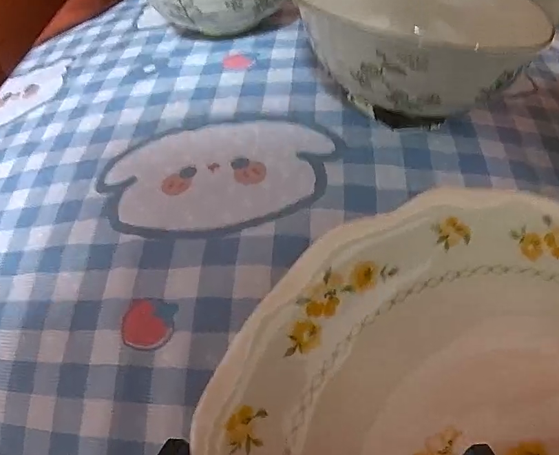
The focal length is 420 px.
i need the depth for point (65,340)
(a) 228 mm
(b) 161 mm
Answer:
(b)
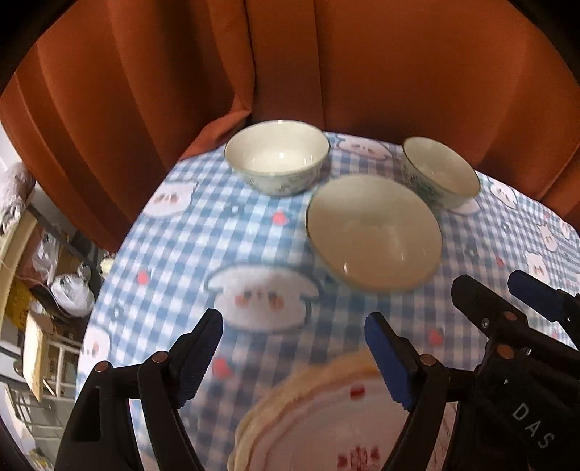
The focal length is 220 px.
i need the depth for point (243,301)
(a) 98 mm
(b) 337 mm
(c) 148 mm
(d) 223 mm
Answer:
(d)
